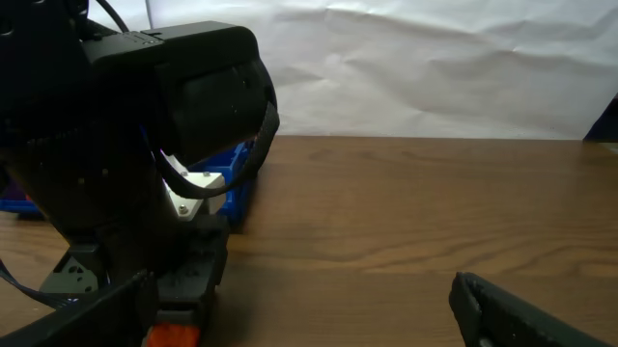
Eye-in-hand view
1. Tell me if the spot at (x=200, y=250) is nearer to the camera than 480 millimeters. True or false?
true
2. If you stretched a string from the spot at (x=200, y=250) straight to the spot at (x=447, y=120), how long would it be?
Somewhere around 53.9 centimeters.
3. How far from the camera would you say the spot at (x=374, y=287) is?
Looks like 30.5 centimeters.
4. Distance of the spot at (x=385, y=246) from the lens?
Approximately 35.6 centimeters.
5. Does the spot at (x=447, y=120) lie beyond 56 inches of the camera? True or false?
false
